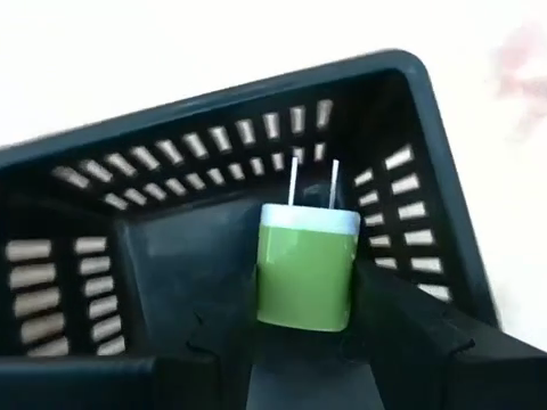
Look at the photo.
What's the z-distance of the spot at pixel x=274, y=268 from the camera in inches? 3.8 inches
What's the z-distance of the spot at pixel x=505, y=85 from the camera in inches? 5.0 inches
What's the z-distance of the spot at pixel x=34, y=120 from the camera in inches? 5.1 inches
